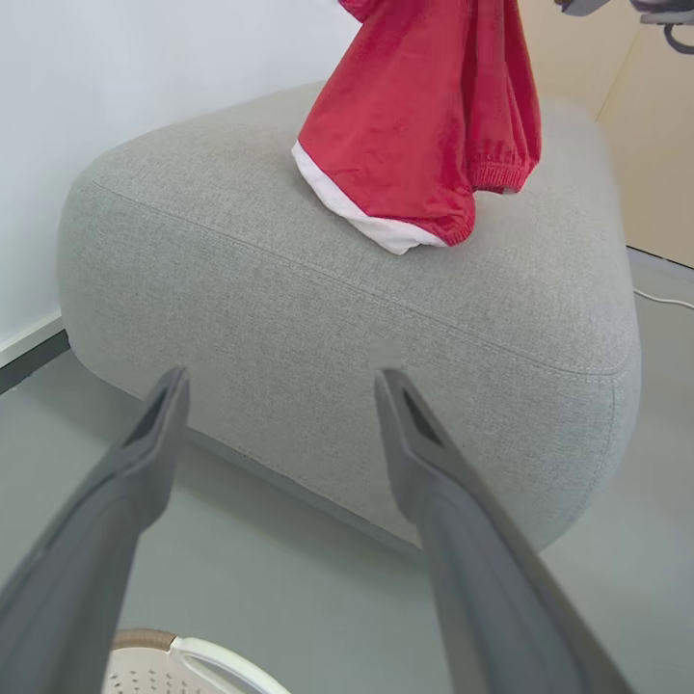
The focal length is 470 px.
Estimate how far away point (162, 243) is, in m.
0.39
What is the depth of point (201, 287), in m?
0.39
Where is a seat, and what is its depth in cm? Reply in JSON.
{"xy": [336, 290], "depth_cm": 35.7}
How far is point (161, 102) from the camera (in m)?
0.64
